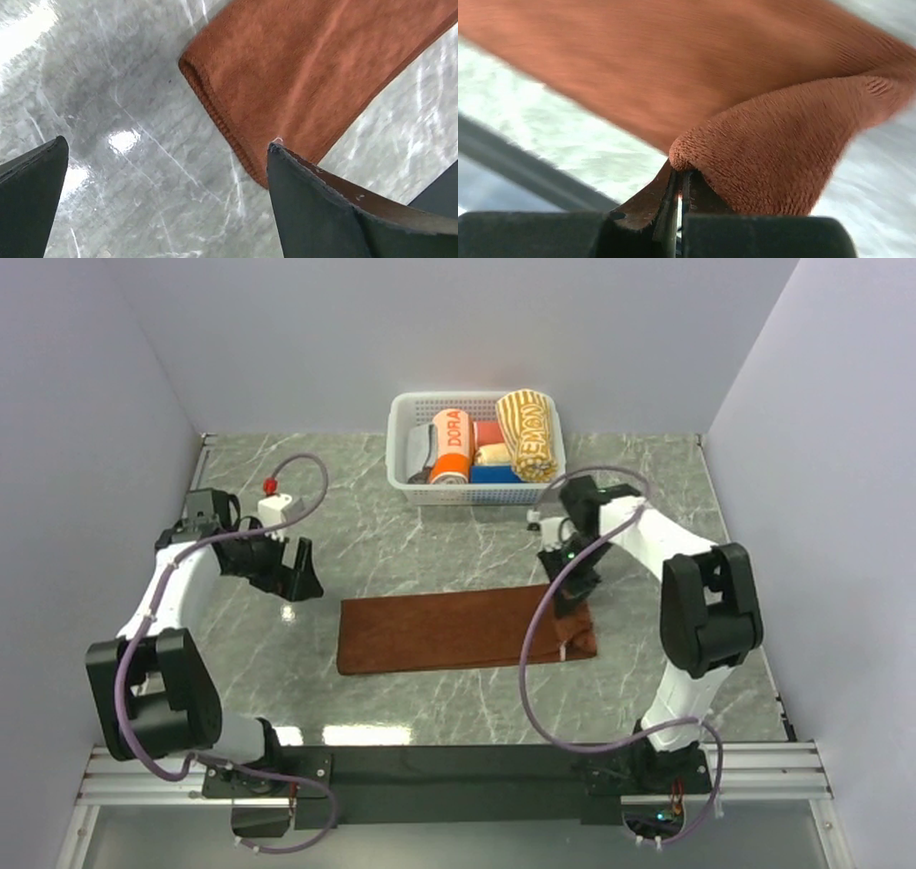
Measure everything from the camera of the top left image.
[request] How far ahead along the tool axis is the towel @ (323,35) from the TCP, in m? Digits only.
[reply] 0.14
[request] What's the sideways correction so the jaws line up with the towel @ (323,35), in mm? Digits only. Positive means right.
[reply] +117
